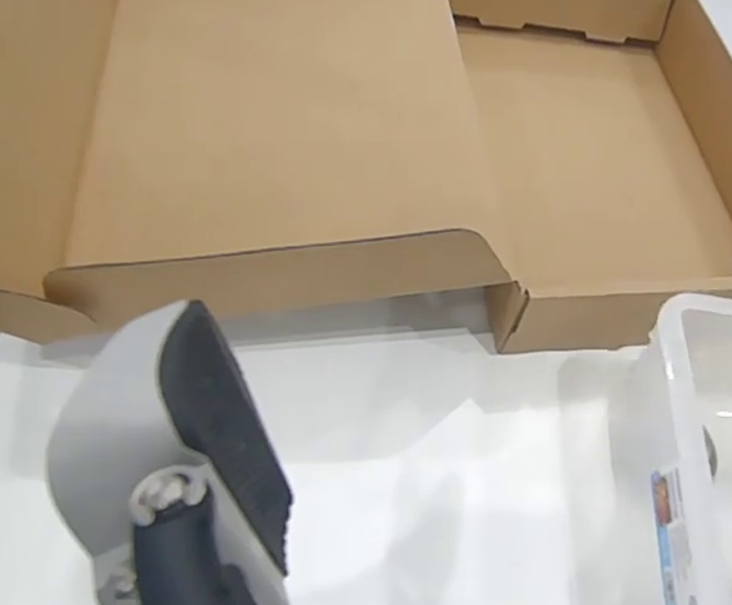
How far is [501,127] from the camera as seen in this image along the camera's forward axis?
43.3cm

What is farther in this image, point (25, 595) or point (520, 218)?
point (520, 218)

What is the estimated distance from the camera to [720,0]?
172.6 cm

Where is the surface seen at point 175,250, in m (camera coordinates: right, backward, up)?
(-0.091, -0.312, 0.025)

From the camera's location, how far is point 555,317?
29.6 centimetres

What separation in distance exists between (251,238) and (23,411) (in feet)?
0.434

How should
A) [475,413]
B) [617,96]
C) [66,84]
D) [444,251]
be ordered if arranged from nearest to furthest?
1. [444,251]
2. [475,413]
3. [66,84]
4. [617,96]

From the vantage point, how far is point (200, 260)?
254mm

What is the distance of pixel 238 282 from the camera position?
267mm

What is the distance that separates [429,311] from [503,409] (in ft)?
0.235

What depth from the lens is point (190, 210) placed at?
32.4 centimetres

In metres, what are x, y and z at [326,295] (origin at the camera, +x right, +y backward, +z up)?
(-0.017, -0.275, 0.003)

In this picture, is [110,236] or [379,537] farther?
[110,236]

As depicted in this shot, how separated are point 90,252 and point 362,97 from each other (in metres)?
0.165

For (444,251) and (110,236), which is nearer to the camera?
(444,251)

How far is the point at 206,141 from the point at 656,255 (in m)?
0.290

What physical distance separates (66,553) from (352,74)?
28.7 centimetres

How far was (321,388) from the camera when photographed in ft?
1.053

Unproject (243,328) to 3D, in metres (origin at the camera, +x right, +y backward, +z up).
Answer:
(-0.064, -0.337, -0.014)

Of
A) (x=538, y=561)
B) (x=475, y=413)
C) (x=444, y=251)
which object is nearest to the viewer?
(x=444, y=251)

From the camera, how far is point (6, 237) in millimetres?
292

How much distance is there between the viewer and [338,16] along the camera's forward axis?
1.305ft

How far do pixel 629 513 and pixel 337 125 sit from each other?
0.265 m
